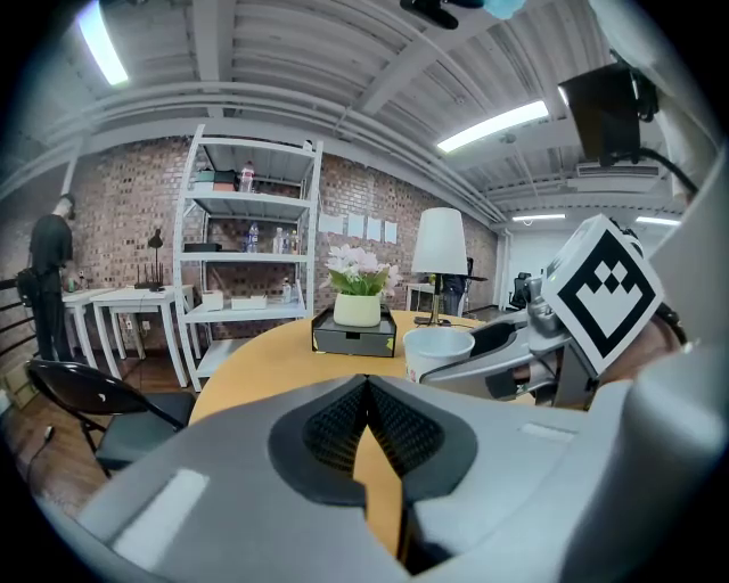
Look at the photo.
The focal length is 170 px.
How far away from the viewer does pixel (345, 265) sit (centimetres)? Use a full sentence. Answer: Pixel (345, 265) sits 38.6 centimetres from the camera.
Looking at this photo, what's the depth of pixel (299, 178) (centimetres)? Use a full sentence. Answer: The range from the camera to pixel (299, 178) is 146.9 centimetres.
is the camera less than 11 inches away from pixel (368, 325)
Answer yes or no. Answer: no
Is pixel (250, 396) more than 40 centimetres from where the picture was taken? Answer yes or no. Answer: no
